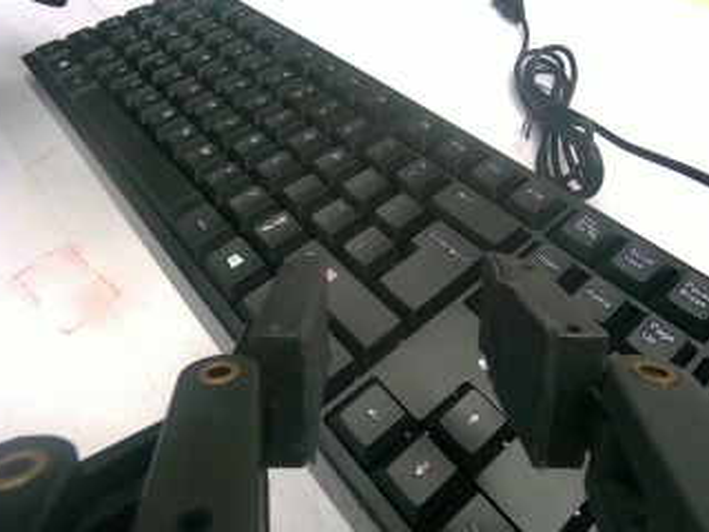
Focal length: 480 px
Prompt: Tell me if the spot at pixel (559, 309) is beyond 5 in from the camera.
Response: No

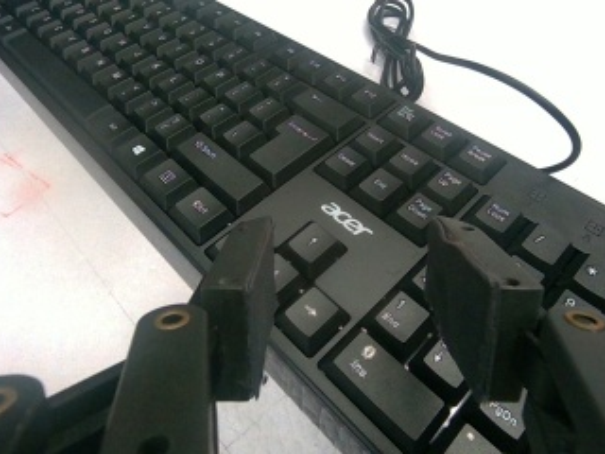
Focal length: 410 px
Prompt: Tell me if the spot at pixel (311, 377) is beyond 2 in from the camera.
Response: Yes

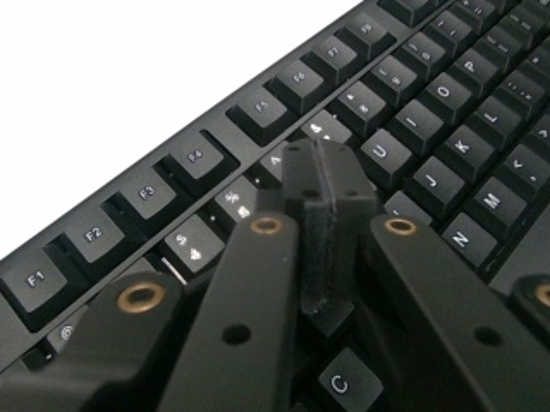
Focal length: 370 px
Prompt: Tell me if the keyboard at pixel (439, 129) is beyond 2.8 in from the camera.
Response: Yes

